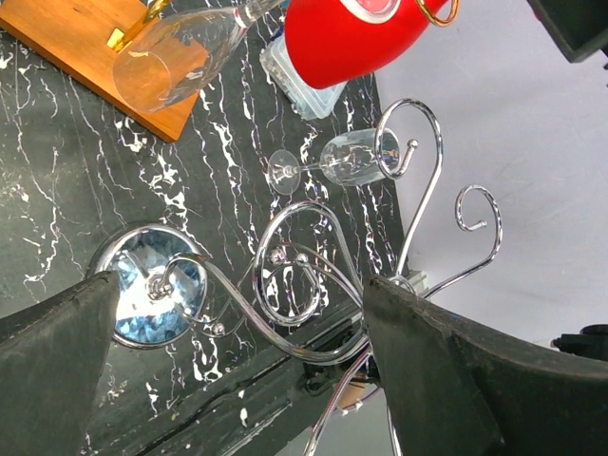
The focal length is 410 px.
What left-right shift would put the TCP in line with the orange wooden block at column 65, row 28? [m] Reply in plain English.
The lateral offset of the orange wooden block at column 65, row 28 from the gripper fingertips is 0.182 metres to the left.
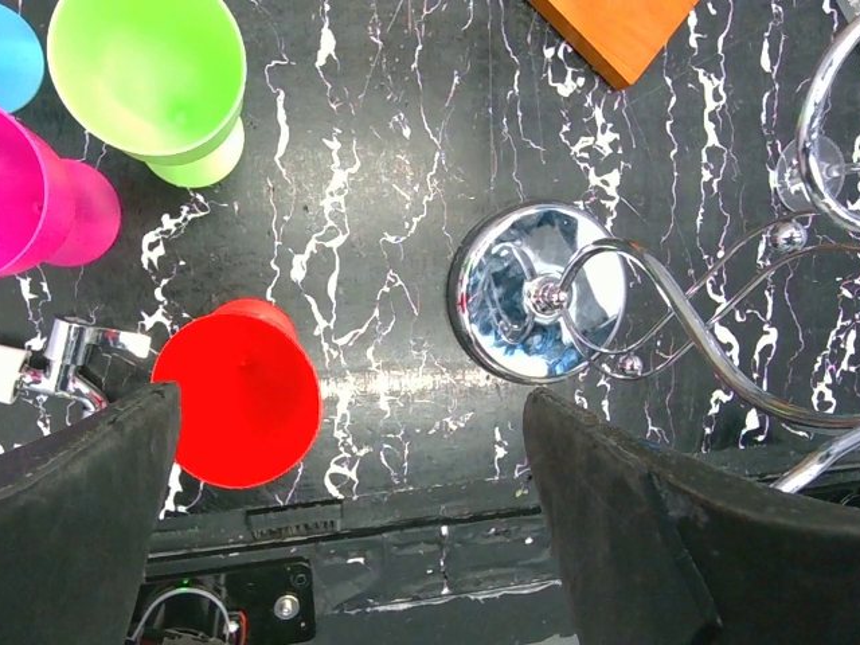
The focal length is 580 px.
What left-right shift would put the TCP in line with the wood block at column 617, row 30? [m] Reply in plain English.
The lateral offset of the wood block at column 617, row 30 from the gripper fingertips is 0.198 metres to the right.
